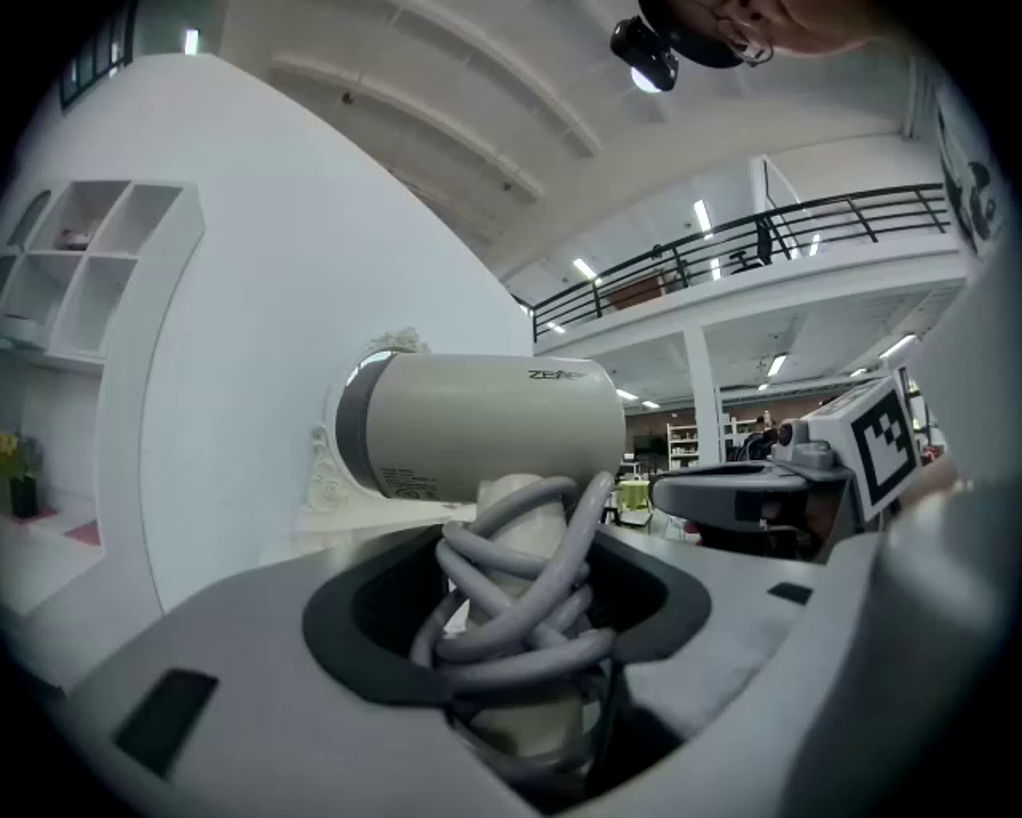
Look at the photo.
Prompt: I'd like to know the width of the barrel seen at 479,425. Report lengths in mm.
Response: 61mm

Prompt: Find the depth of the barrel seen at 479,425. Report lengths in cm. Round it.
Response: 10cm

